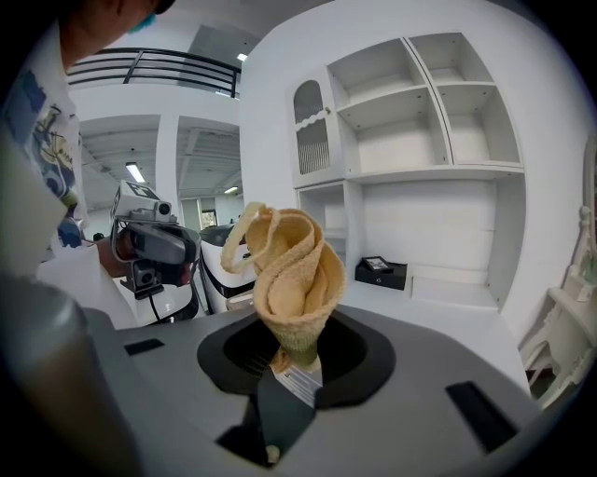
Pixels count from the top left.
What's the distance from my viewpoint to the cloth at column 290, row 269, in cm?
about 7.5 cm
Can you tell how far the spot at pixel column 404, row 316 is from the camera, in cm?
about 39.2 cm
quick check: the spot at pixel column 364, row 258 or the spot at pixel column 351, row 231 closer to cam?
the spot at pixel column 351, row 231
Depth check: which is nearer the camera, the spot at pixel column 203, row 200 or the spot at pixel column 409, row 287?
the spot at pixel column 409, row 287
Length of the straight line joining the cloth at column 290, row 269 and the spot at pixel column 406, row 126, in cm?
about 88.8 cm
I'd like the distance from the camera to the spot at pixel column 409, row 187. In cm, please.
about 56.6 cm
